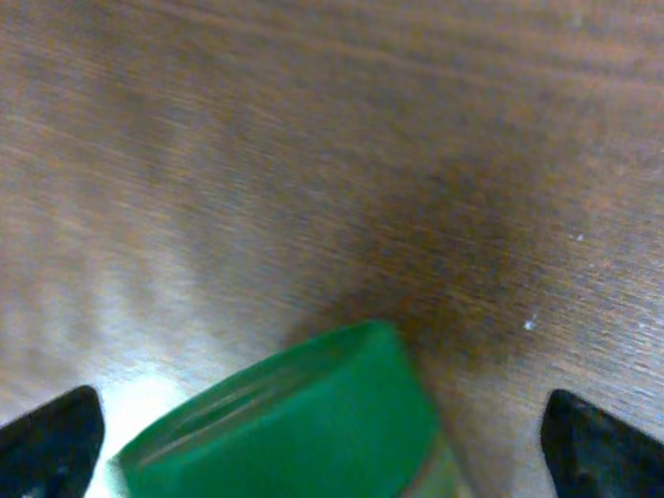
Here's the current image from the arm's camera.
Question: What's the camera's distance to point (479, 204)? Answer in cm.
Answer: about 11.3 cm

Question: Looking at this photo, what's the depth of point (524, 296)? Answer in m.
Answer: about 0.112 m

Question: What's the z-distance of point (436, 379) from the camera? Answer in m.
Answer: about 0.121 m

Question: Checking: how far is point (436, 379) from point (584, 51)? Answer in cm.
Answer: about 8.7 cm

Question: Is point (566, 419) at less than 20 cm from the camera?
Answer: yes

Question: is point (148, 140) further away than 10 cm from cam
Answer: yes

